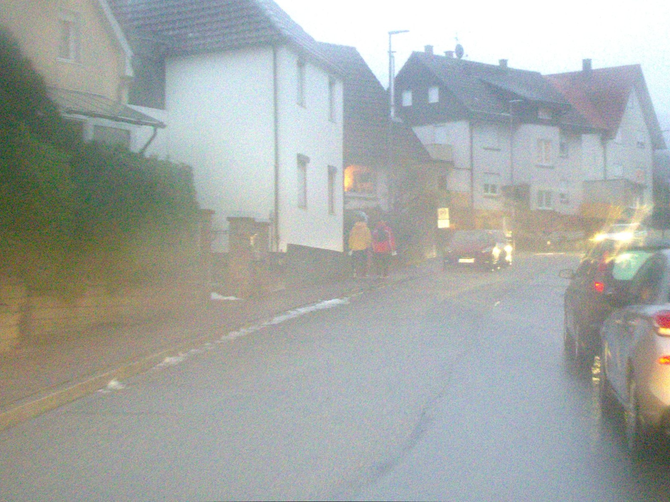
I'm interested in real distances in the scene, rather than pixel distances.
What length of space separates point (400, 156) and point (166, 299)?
33.8 metres

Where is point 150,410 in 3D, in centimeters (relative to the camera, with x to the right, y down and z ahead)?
(-155, 133, 1205)

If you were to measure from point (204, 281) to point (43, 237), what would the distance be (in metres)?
10.2

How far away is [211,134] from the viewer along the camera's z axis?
1400 inches

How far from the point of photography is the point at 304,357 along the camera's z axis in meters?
17.1

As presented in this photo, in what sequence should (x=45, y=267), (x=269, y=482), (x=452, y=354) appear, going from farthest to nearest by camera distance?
(x=452, y=354)
(x=45, y=267)
(x=269, y=482)

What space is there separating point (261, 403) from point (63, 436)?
2500 millimetres

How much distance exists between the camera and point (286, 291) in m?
31.9

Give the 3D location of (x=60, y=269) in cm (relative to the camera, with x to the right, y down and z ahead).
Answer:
(-333, 22, 1733)

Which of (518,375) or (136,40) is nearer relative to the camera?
(518,375)

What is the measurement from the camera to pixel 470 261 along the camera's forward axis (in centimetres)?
4921

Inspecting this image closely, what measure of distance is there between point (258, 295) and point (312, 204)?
6.15 m

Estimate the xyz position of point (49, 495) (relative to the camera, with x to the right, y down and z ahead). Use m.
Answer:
(-1.66, 1.42, 8.33)

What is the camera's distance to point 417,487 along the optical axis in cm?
865

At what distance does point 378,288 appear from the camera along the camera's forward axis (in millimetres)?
34154

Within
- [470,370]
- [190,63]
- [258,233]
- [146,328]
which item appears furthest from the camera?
[190,63]

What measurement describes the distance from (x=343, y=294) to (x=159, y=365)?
15.6 m

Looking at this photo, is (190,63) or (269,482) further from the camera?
(190,63)

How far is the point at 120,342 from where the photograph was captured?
16855 mm

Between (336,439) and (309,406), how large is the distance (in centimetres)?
189

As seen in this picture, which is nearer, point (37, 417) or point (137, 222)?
point (37, 417)

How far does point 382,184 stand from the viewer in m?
56.0

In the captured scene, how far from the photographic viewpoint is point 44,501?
815cm
